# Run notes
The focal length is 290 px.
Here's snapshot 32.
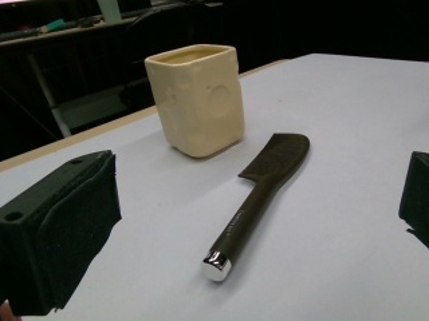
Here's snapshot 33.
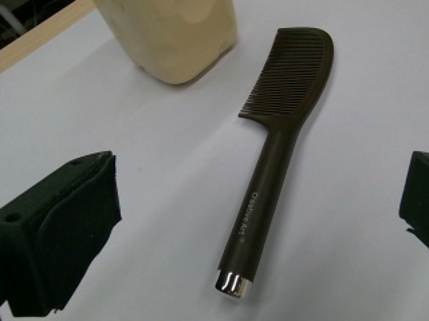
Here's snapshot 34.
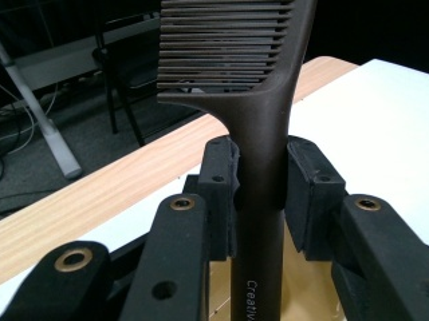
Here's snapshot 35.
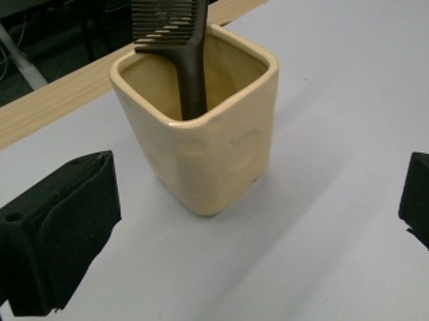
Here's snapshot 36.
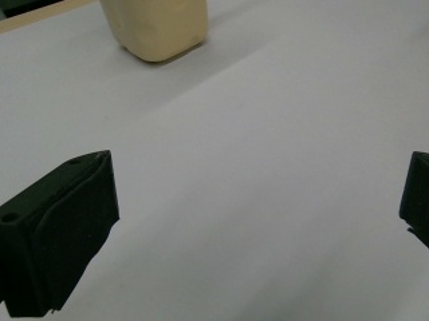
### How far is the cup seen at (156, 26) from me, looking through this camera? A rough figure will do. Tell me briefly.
The camera is 10 in from the cup seen at (156, 26).

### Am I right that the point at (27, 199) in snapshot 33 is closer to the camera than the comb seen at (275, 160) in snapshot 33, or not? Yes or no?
yes

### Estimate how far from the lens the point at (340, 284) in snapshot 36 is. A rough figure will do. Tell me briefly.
The depth is 6 in.

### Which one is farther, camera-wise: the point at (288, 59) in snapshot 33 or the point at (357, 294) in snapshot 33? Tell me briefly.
The point at (288, 59) in snapshot 33, it's more distant.

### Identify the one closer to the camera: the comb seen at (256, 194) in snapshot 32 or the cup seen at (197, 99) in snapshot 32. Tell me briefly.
That would be the comb.

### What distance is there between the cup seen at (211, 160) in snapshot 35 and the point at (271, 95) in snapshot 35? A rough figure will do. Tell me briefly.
Estimated: 2 in.

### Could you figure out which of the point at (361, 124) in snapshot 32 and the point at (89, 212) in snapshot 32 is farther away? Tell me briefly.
The point at (361, 124) in snapshot 32 lies farther out.

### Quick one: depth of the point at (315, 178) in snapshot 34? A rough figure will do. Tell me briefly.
3 in or so.

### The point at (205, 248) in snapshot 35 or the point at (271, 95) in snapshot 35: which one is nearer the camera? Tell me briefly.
The point at (271, 95) in snapshot 35 is nearer the lens.

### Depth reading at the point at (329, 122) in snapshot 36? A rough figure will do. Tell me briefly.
About 9 in.

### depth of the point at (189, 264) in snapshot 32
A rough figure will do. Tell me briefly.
Approximately 8 in.

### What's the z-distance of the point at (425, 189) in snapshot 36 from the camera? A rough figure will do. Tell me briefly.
That's 3 in.

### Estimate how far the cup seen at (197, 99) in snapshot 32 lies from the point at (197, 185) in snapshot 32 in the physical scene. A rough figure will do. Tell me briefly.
Roughly 3 in.

